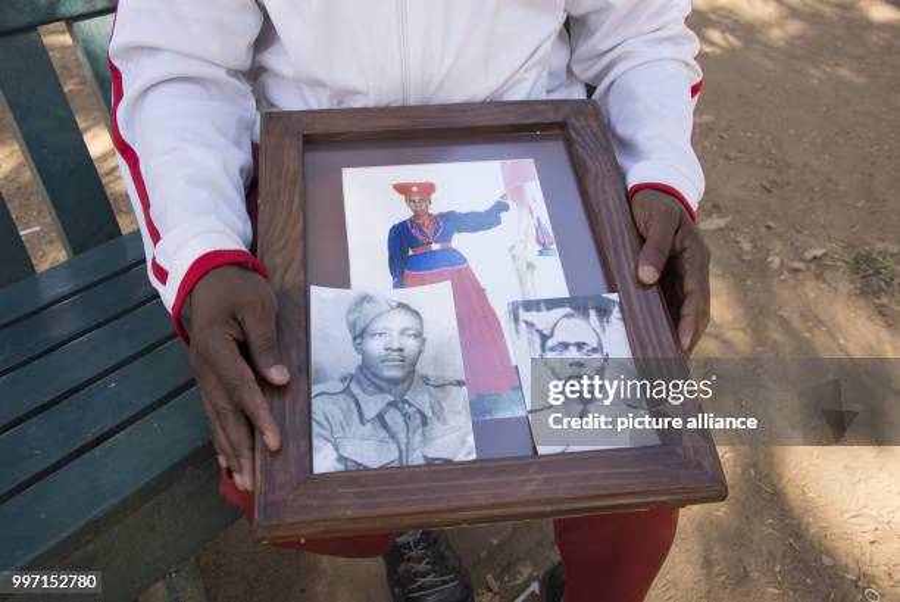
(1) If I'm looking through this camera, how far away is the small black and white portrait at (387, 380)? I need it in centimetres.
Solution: 103.9 centimetres.
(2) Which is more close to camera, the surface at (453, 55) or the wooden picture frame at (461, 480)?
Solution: The wooden picture frame at (461, 480).
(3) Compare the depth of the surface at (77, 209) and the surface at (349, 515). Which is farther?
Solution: The surface at (77, 209).
